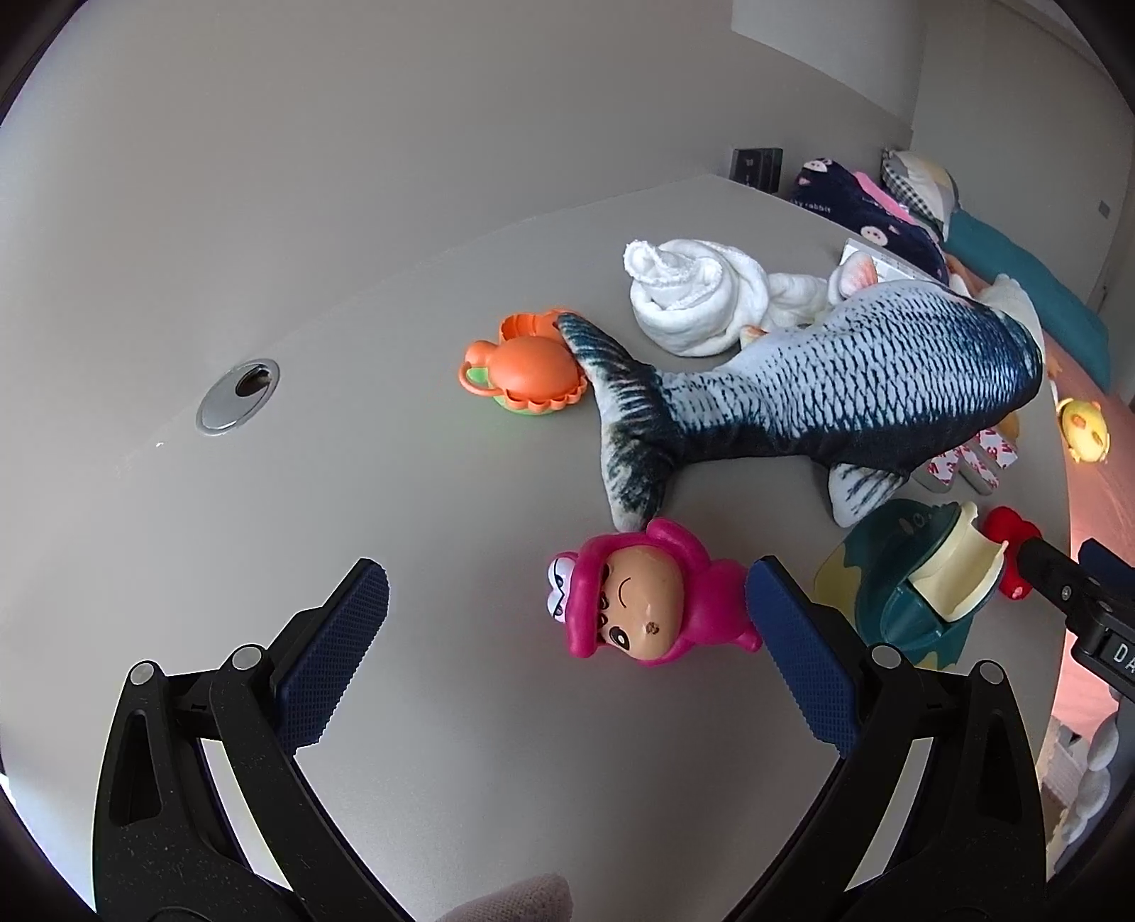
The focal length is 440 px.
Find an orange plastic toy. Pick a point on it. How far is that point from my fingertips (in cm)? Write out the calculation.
Where the fingertips would meet: at (568, 566), depth ≈ 13.1 cm
Orange plastic toy: at (530, 372), depth ≈ 17.4 cm
Forward = object depth − fingertip depth = 17.4 − 13.1 = 4.3 cm
Right of the fingertips ≈ -1.6 cm
Down from the fingertips ≈ -6.7 cm
Straight-line distance = √(forward² + right² + down²) = √(4.3² + (-1.6)² + (-6.7)²) = 8.1 cm
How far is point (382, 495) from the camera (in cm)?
16.7
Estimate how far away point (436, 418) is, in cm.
19.4
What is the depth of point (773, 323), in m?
0.21
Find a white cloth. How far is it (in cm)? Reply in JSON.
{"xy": [695, 293], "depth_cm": 18.0}
